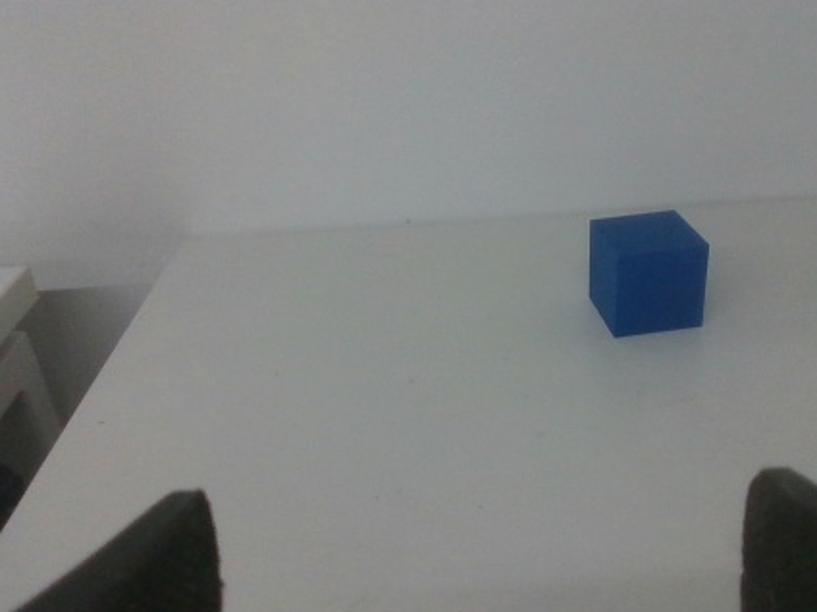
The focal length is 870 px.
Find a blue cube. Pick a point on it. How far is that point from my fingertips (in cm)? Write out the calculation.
Where the fingertips would meet: pixel (486, 548), depth ≈ 11.9 cm
Blue cube: pixel (648, 251), depth ≈ 46.0 cm
Forward = object depth - fingertip depth = 46.0 - 11.9 = 34.1 cm
Right of the fingertips ≈ 9.6 cm
Down from the fingertips ≈ -6.8 cm
Distance = √(forward² + right² + down²) = √(34.1² + 9.6² + (-6.8)²) = 36.1 cm
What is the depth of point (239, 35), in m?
0.559
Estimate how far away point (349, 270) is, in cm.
57.7
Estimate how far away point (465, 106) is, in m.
0.583
